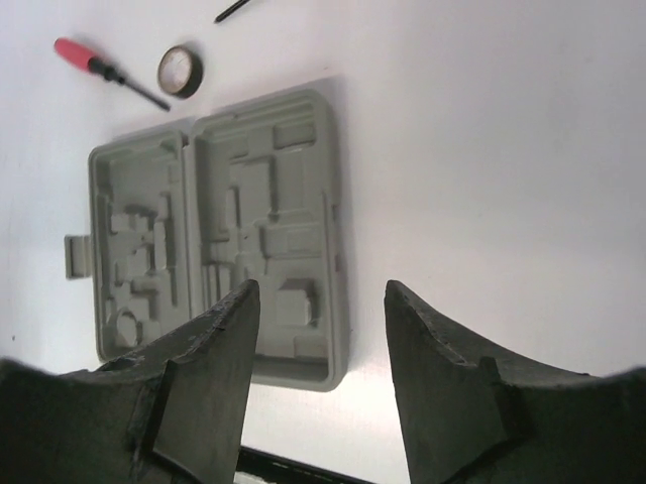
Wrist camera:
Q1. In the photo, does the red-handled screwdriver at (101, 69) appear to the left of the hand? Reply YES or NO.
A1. YES

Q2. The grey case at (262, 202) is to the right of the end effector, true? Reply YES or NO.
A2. NO

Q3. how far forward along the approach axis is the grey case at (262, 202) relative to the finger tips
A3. Approx. 12.1 centimeters

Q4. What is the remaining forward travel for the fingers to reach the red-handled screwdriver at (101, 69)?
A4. Approx. 28.7 centimeters

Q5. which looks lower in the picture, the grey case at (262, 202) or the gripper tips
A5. The gripper tips

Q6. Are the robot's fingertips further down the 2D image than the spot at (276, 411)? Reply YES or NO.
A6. NO

